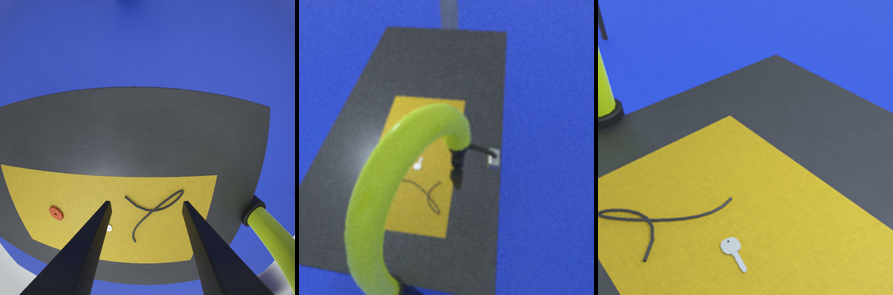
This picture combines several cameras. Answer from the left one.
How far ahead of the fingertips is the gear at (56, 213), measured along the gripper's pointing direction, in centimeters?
11.9 centimeters

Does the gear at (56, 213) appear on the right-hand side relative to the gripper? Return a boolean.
False

